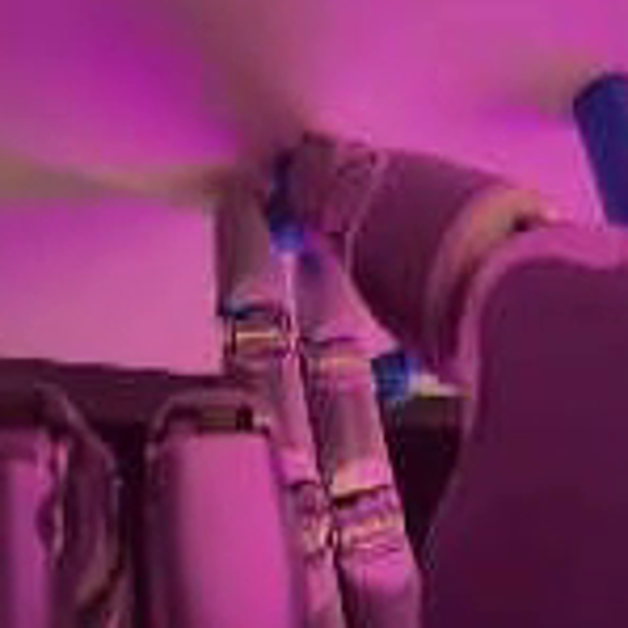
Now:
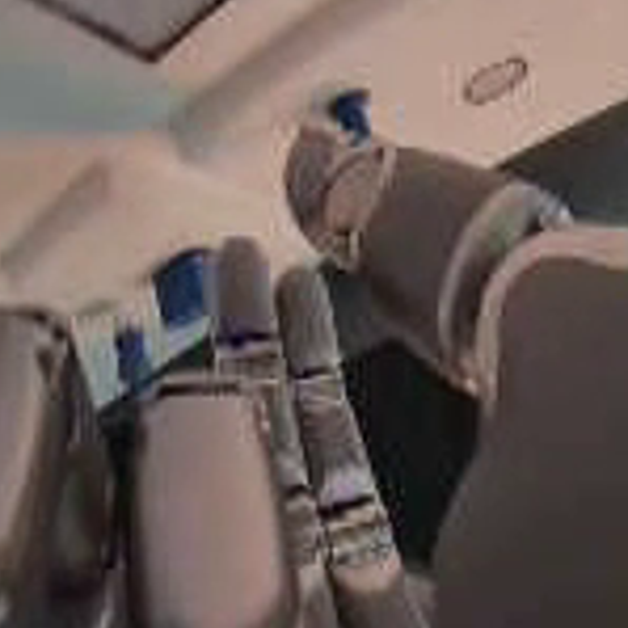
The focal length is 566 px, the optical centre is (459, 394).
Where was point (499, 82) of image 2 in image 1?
out of view
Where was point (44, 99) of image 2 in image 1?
out of view
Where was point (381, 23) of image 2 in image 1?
out of view
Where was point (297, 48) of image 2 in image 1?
out of view
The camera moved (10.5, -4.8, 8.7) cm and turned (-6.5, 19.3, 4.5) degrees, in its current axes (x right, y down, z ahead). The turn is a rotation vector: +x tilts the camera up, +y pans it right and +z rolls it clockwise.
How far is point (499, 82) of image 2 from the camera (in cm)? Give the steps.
Same point in image 1: out of view, so can't triangulate
Depth by eye ≈ 17.2 cm
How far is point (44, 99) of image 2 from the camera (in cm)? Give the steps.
Same point in image 1: out of view, so can't triangulate
Depth by eye ≈ 9.1 cm
